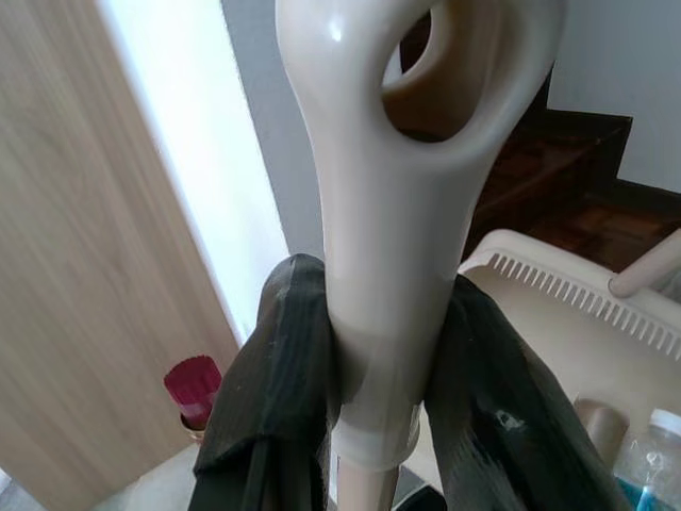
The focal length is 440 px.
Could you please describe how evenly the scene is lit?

The lighting is uneven, with a very bright white strip on the left and darker areas at the upper right.

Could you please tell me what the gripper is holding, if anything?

The gripper is holding a smooth, pale beige handle with an oval hole near its top.

Out of the beige brush handle seen at x=393, y=213 and the surface at x=194, y=262, which one is the farther away?

the surface at x=194, y=262

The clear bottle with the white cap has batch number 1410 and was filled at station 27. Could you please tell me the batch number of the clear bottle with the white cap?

Batch number 1410.

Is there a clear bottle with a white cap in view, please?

Yes, there is.

